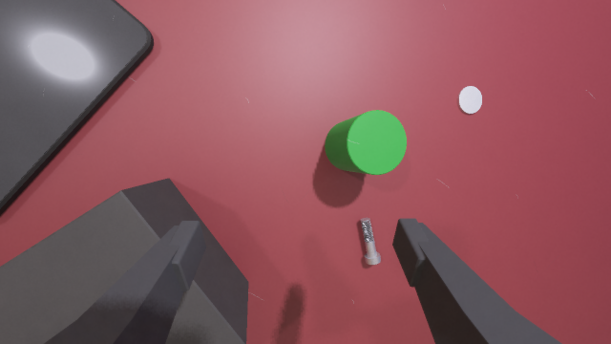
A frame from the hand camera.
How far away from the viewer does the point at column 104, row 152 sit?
17.3 cm
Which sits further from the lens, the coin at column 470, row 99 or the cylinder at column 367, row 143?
the coin
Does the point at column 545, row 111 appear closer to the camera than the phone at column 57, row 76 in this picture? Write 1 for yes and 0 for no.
0
